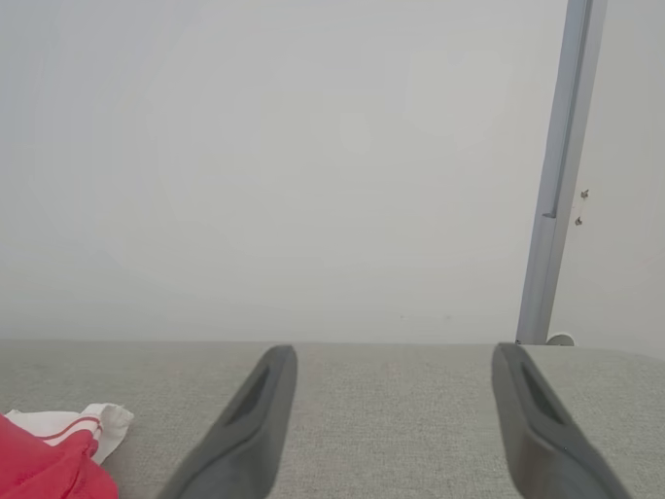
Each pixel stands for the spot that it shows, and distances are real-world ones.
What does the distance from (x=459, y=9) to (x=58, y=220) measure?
536 mm

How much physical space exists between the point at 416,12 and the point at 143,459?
0.499 meters

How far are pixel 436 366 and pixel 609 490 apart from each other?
39.0 cm

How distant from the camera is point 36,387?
42.6 cm

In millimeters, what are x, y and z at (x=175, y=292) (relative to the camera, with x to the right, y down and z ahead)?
(-205, 58, 653)

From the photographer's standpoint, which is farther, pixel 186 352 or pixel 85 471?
pixel 186 352

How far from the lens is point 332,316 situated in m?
0.655

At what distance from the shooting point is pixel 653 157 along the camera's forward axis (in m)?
0.613

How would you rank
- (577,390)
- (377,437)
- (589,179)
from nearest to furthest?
(377,437), (577,390), (589,179)

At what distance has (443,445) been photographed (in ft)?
1.098

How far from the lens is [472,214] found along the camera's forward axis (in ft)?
1.963

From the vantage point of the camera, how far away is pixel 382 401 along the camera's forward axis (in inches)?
15.30

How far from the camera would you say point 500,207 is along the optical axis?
59.4cm

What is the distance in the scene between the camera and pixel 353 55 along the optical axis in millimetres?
547

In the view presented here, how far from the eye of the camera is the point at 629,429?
345 mm

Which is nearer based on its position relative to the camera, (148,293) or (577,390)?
(577,390)

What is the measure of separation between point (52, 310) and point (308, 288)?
1.128 ft

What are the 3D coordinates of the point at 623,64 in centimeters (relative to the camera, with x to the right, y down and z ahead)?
(36.8, -23.5, 57.9)

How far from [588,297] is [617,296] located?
4.5cm

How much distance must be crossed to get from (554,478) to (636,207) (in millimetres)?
697

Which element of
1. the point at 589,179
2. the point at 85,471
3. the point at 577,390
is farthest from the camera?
the point at 589,179

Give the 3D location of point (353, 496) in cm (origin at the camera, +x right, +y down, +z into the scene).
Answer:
(1.3, 15.8, 29.7)

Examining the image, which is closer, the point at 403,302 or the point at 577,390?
the point at 577,390
